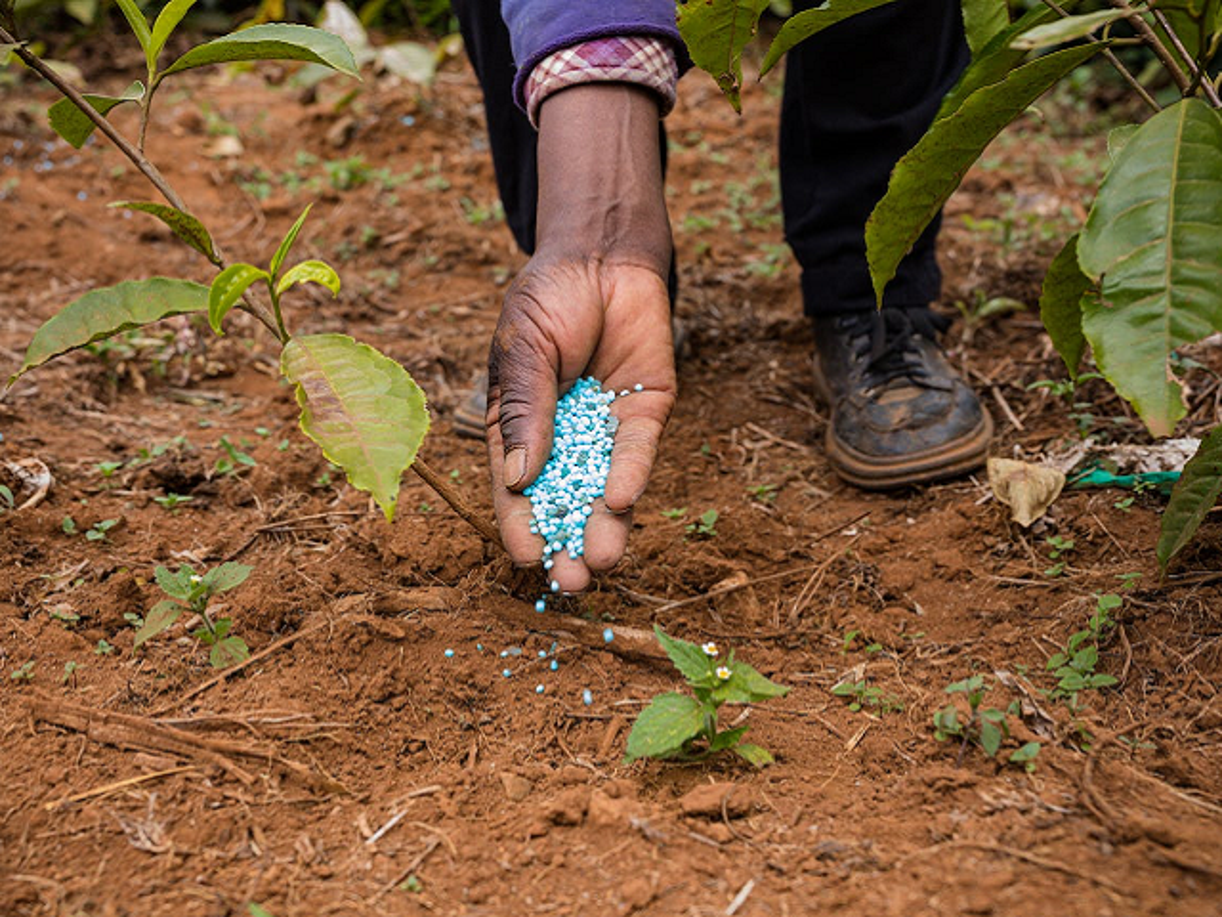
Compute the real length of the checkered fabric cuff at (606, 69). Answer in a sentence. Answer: The overall length of the checkered fabric cuff at (606, 69) works out to 4.1 inches.
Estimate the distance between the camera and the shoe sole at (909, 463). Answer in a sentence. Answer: The shoe sole at (909, 463) sits 46.1 inches from the camera.
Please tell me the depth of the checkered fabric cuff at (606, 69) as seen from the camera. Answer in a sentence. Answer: The checkered fabric cuff at (606, 69) has a depth from the camera of 42.9 inches.
